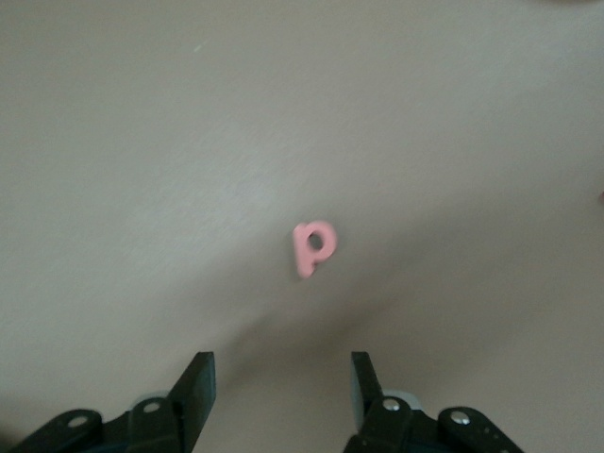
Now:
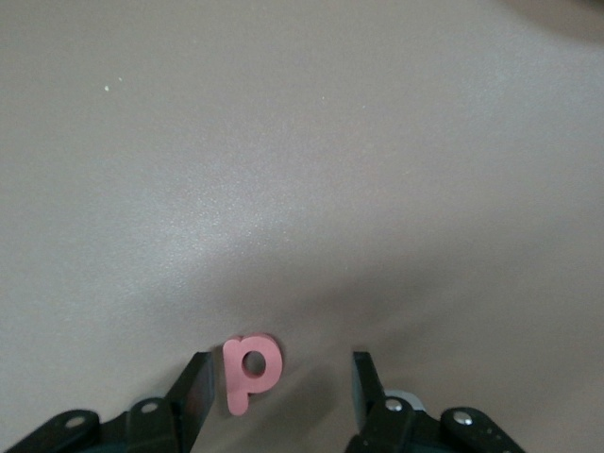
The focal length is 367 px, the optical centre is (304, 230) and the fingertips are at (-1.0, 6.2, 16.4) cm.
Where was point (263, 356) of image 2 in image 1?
[323, 234]
